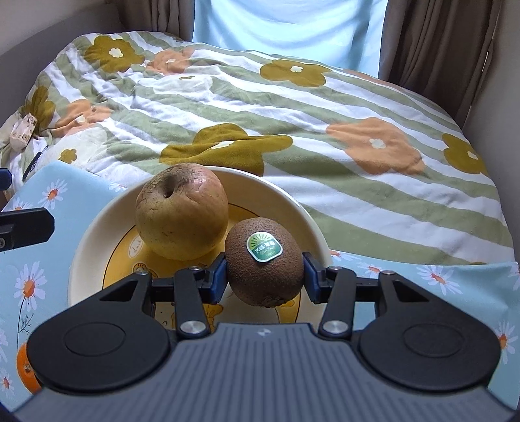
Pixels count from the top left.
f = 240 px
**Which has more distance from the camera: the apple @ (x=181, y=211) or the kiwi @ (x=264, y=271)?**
the apple

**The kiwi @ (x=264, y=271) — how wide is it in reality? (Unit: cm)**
4.0 centimeters

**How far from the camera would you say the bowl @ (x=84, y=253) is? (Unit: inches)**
6.2 inches

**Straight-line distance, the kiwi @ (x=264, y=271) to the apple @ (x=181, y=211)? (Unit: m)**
0.067 meters

